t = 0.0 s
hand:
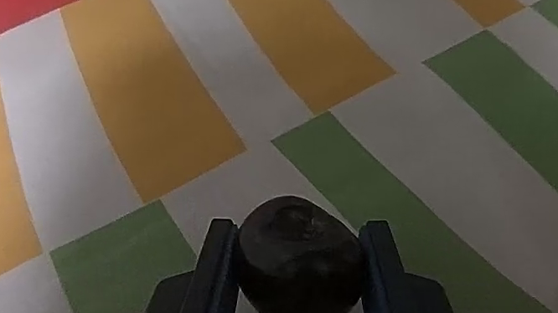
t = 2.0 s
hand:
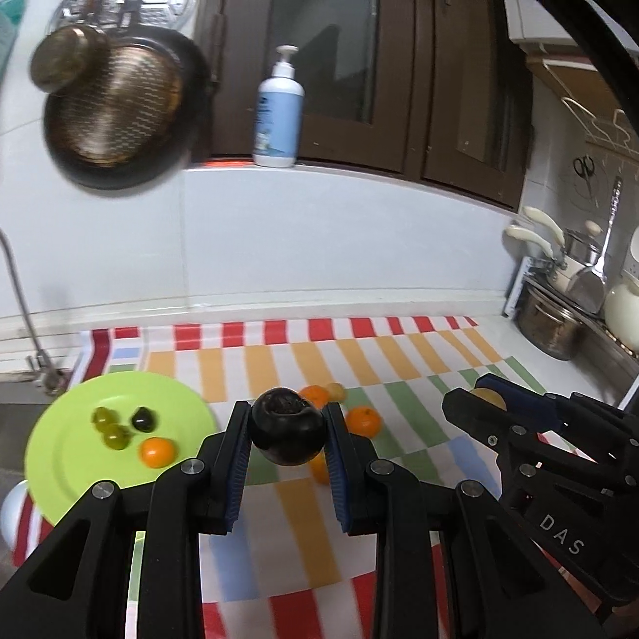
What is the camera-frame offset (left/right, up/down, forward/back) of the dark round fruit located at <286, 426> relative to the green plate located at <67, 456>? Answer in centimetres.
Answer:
right by 23.2 centimeters, up by 9.7 centimeters, back by 13.9 centimeters
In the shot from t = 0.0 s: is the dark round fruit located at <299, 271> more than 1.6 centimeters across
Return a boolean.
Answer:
true
